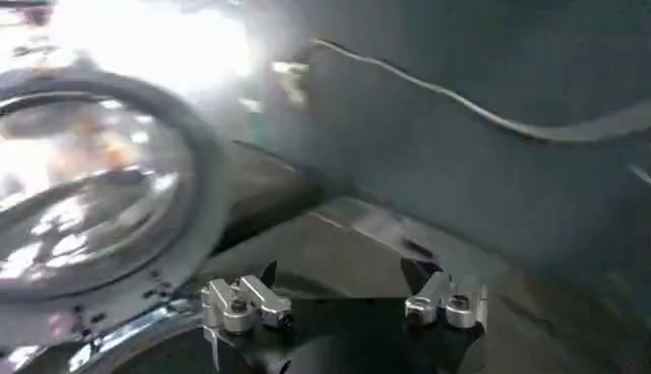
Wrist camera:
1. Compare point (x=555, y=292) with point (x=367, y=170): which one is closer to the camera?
point (x=555, y=292)
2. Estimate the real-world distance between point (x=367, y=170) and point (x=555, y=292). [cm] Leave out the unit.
36.6
